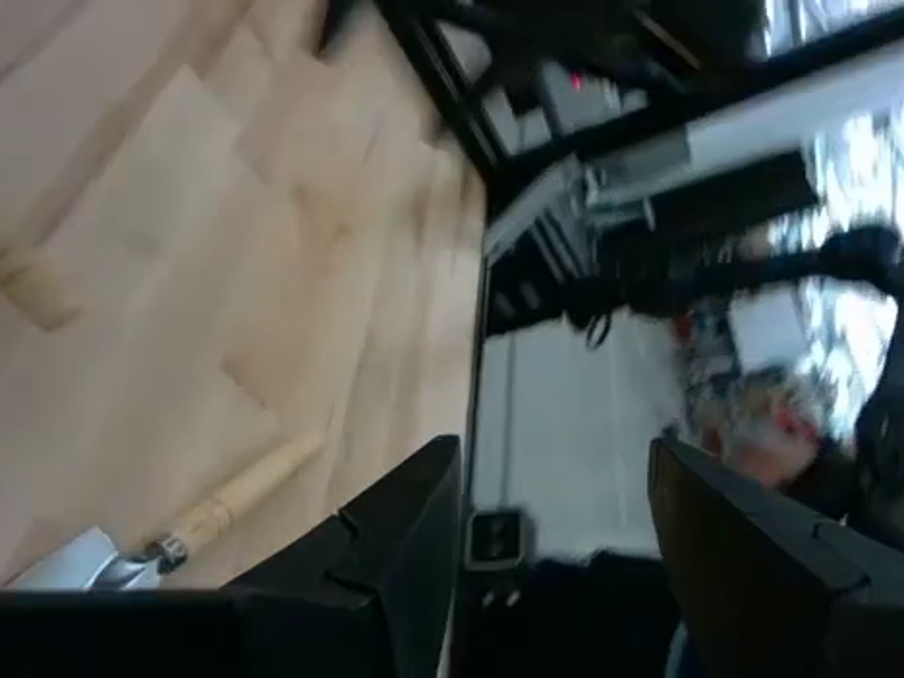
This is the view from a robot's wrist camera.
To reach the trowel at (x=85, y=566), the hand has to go left.
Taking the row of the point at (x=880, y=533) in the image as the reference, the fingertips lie above it.
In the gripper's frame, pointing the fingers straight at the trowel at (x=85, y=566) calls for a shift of 16.7cm left and 10.0cm down.
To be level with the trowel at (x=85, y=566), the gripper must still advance 9.5cm.
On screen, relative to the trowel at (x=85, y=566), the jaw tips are higher.
